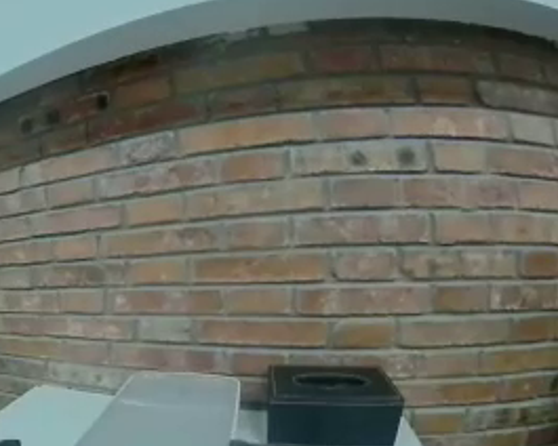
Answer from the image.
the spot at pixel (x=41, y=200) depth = 54.0 centimeters
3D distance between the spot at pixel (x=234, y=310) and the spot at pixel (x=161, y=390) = 19.2 centimeters
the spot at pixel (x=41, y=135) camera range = 54.3 centimeters
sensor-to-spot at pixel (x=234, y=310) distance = 56.0 centimeters
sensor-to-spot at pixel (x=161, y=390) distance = 44.5 centimeters
